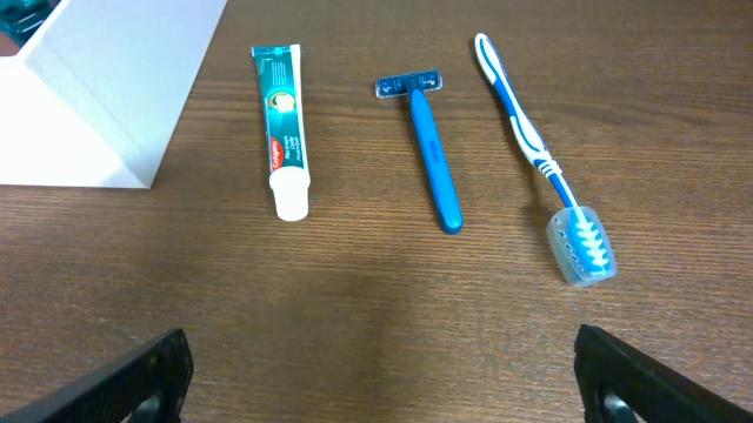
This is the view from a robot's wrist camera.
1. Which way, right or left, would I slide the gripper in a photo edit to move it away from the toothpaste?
right
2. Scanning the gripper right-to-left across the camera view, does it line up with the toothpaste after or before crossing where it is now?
after
